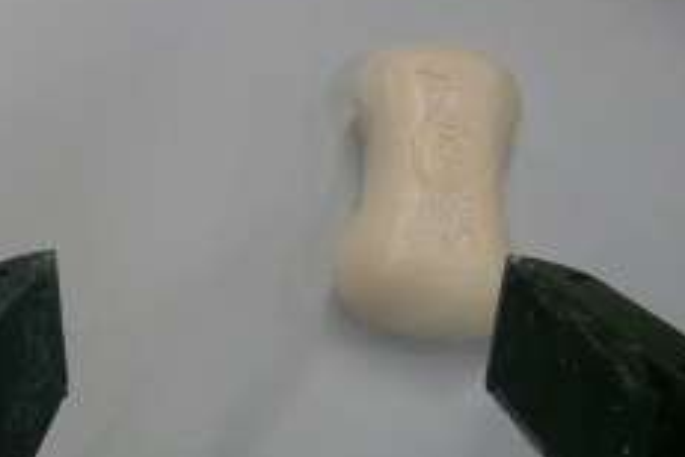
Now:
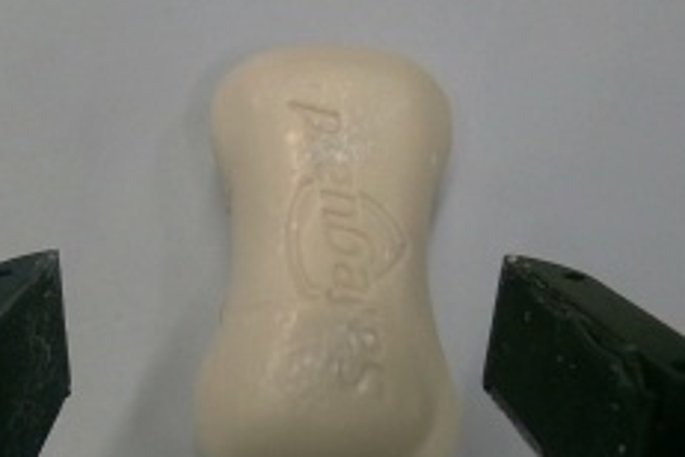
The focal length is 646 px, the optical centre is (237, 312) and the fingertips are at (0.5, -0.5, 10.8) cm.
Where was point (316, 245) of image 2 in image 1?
[432, 155]
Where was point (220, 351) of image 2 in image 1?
[358, 221]
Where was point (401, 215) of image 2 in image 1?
[488, 144]
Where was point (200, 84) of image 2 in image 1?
[341, 70]
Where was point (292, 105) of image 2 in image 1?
[418, 70]
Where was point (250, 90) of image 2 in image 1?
[387, 61]
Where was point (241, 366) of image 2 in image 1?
[378, 227]
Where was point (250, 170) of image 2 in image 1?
[387, 108]
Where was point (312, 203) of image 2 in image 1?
[430, 130]
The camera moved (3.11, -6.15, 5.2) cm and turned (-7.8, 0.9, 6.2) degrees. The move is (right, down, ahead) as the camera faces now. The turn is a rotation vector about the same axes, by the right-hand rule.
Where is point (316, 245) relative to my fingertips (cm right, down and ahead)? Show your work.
Match in image 1: (432, 155)
Lens distortion: small
Corrected for the turn = (432, 155) rotated by (7.8, -0.9, -6.2) degrees = (406, 38)
Disparity in y = 38 - 245 = -207 px
Pixels from centre = 38 - 312 = -274 px
Depth = (focal length * move down - pixels from centre * move ahead) / disparity = (646 * (-6.15) - (-274) * 5.2) / (-207) = (-3972.9 - (-1424.8)) / (-207) = -2548.1 / (-207) = 12.3 cm
Right of the camera = (x - centre x) * depth / focal length = (316 - 237) * 12.3 / 646 = 1.5 cm
Down from the camera = (y - centre y) * depth / focal length = (245 - 312) * 12.3 / 646 = -1.3 cm
Offset = (right, down, depth) - fingertips = (1.5, -1.3, 12.3) - (0.5, -0.5, 10.8) = (1.0, -0.8, 1.5) cm
Between the fingers? no
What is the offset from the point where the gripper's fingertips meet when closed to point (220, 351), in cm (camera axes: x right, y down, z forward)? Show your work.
Match in image 1: (358, 221)
Lens distortion: small
Corrected for the turn = (358, 221) rotated by (7.8, -0.9, -6.2) degrees = (335, 117)
Disparity in y = 117 - 351 = -234 px
Pixels from centre = 117 - 312 = -195 px
Depth = (focal length * move down - pixels from centre * move ahead) / disparity = (646 * (-6.15) - (-195) * 5.2) / (-234) = (-3972.9 - (-1014)) / (-234) = -2958.9 / (-234) = 12.6 cm
Right of the camera = (x - centre x) * depth / focal length = (220 - 237) * 12.6 / 646 = -0.3 cm
Down from the camera = (y - centre y) * depth / focal length = (351 - 312) * 12.6 / 646 = 0.8 cm
Offset = (right, down, depth) - fingertips = (-0.3, 0.8, 12.6) - (0.5, -0.5, 10.8) = (-0.8, 1.3, 1.8) cm
Between the fingers? maybe
